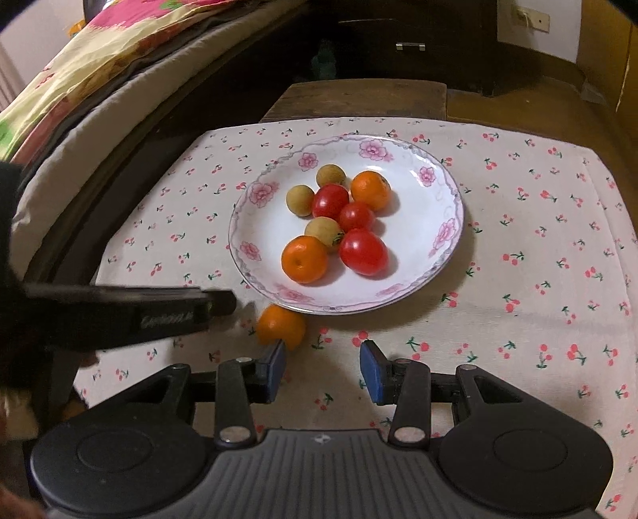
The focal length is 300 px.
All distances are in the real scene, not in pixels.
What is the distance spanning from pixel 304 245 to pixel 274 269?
0.131ft

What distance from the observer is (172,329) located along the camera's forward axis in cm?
12.3

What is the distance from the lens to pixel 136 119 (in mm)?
325

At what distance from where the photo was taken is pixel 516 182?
0.783 feet

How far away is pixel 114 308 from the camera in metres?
0.093

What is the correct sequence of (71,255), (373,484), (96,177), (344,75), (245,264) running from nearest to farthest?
1. (373,484)
2. (245,264)
3. (71,255)
4. (96,177)
5. (344,75)

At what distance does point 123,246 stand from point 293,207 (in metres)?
0.233

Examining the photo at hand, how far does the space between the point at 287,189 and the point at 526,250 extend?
0.226m

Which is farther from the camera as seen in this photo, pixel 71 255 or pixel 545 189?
pixel 71 255

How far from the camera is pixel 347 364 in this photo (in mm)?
199

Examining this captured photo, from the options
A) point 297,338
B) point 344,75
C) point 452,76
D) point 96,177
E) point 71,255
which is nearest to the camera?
point 297,338

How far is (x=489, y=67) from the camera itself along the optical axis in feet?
2.193

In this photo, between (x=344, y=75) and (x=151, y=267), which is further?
(x=344, y=75)

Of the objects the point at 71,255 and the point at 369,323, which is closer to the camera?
the point at 369,323

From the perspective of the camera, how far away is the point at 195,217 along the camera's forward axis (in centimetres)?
31.3

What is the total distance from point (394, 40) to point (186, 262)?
0.941 m

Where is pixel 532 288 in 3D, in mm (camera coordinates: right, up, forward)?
(162, -8, 188)

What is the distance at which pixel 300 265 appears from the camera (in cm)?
20.9

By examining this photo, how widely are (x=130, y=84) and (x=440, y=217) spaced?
44.0 cm

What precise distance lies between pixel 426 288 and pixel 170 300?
0.170 meters

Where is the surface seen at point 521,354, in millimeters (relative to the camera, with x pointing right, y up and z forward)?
(139, -54, 169)

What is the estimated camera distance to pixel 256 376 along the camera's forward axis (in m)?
0.100

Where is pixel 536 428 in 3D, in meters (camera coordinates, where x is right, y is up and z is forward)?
(0.051, -0.035, 0.050)
